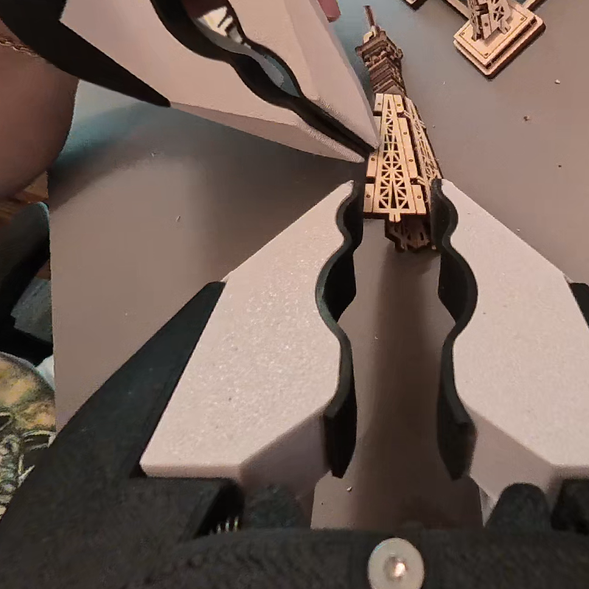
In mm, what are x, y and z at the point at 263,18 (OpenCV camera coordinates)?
(-8, -81, 138)

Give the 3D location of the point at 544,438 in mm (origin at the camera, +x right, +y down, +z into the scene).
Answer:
(34, 19, 64)

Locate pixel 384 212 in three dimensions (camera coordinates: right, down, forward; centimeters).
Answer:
(2.9, -2.6, 14.5)

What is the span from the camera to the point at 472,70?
161 mm

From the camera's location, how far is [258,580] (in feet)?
0.18

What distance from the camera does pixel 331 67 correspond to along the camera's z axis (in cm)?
14.1

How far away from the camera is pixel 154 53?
0.16m

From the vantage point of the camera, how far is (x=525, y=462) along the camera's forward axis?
6.4cm

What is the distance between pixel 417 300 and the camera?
0.16 meters

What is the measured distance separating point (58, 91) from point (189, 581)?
1.156 feet

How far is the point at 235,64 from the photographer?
0.492 ft

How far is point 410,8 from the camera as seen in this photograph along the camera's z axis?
0.624ft

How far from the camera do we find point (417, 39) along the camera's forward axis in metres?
0.18
